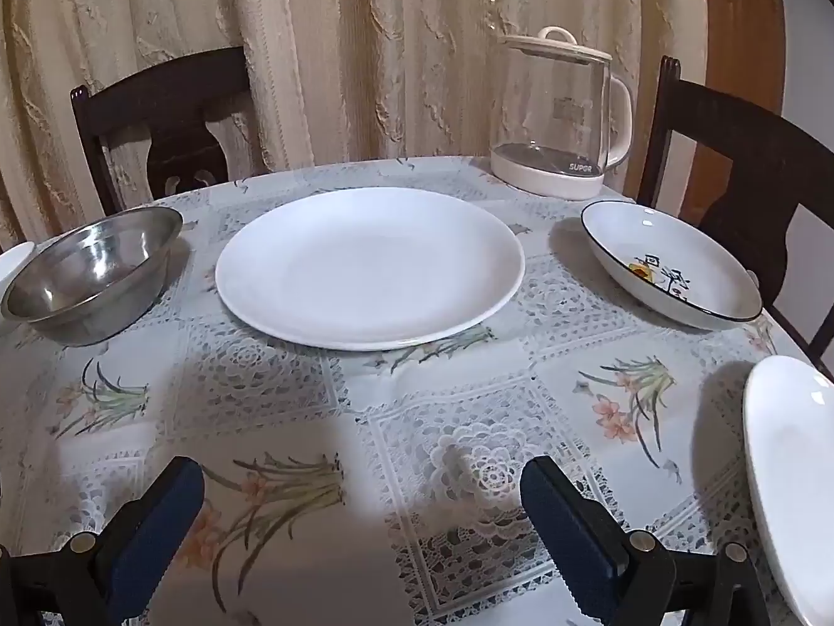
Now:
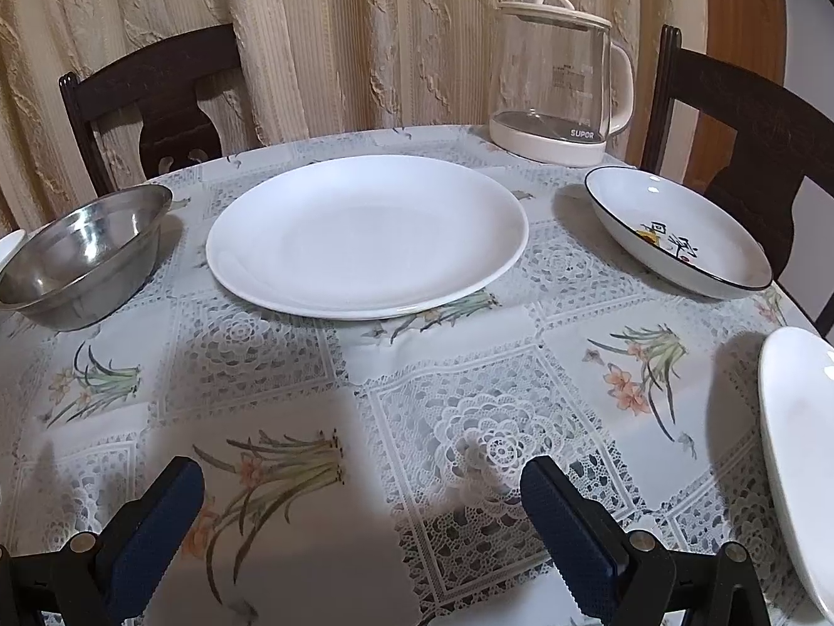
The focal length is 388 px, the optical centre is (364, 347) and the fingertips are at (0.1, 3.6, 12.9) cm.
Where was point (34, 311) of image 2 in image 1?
[43, 325]
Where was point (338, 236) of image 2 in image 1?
[342, 267]
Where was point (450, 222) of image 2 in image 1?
[450, 257]
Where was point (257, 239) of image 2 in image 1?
[264, 267]
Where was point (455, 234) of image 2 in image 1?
[453, 268]
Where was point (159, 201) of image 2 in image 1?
[169, 224]
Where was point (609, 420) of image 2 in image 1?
[596, 448]
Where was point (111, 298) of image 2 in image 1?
[120, 317]
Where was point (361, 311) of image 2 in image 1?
[363, 342]
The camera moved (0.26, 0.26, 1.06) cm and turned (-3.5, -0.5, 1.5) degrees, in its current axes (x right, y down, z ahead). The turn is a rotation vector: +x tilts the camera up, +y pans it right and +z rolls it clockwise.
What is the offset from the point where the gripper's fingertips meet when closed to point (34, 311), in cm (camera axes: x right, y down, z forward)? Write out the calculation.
Same point in image 1: (43, 325)
Lens distortion: too large to triangulate
Depth ≈ 18.2 cm
Right of the camera ≈ -21.5 cm
Down from the camera ≈ -2.4 cm
Offset = (right, down, depth) - fingertips = (-21.5, -2.4, 18.2) - (0.1, 3.6, 12.9) = (-21.6, -6.0, 5.3) cm
Would the fingertips close on that exact spot? no
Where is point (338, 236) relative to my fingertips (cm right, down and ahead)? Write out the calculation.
Same point in image 1: (342, 267)
Lens distortion: small
With the camera's turn undone = (342, 267) rotated by (3.5, 0.5, -1.5) degrees = (343, 243)
Disparity in y = 243 - 236 = 7 px, too small to triangulate
Depth ≈ 26.8 cm
Right of the camera ≈ -1.9 cm
Down from the camera ≈ -7.9 cm
Offset = (right, down, depth) - fingertips = (-1.9, -7.9, 26.8) - (0.1, 3.6, 12.9) = (-2.0, -11.5, 13.9) cm
Would the fingertips close on that exact spot? no
